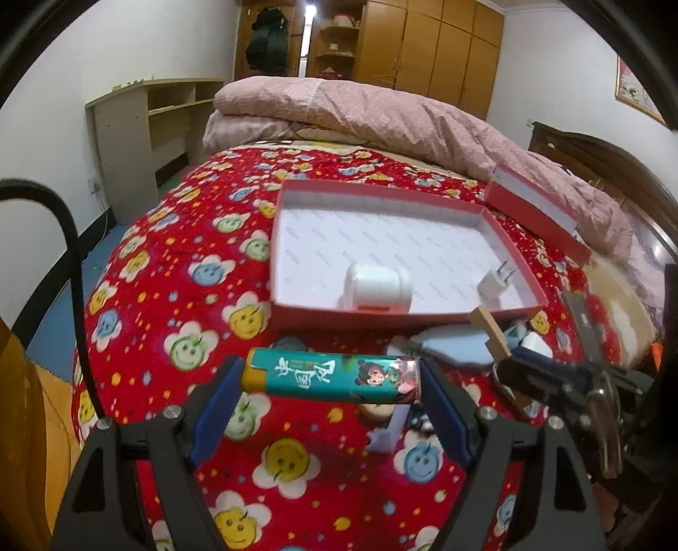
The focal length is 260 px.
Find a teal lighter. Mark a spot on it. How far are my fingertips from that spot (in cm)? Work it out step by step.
Where the fingertips would meet: pixel (327, 357), depth ≈ 13.1 cm
Teal lighter: pixel (330, 377), depth ≈ 10.6 cm
Ahead = object depth - fingertip depth = 10.6 - 13.1 = -2.5 cm
Right of the fingertips ≈ 0.1 cm
Down from the fingertips ≈ 0.3 cm
Straight-line distance = √(ahead² + right² + down²) = √((-2.5)² + 0.1² + 0.3²) = 2.5 cm
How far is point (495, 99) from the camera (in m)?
1.895
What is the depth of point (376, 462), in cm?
13.5
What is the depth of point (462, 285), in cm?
24.3
